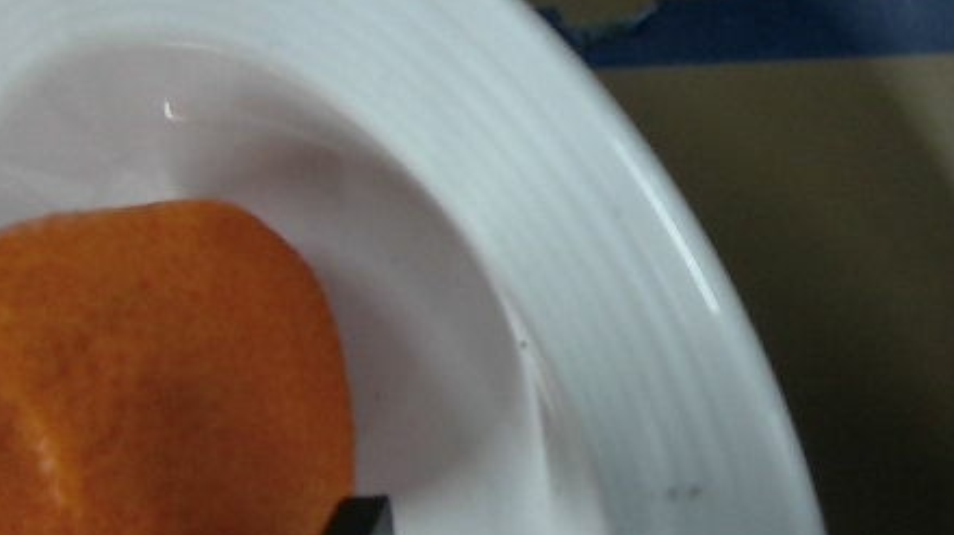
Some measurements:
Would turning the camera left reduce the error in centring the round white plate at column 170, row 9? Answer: yes
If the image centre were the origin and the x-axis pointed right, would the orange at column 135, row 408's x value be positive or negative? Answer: negative
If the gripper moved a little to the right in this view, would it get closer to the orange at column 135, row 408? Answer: no
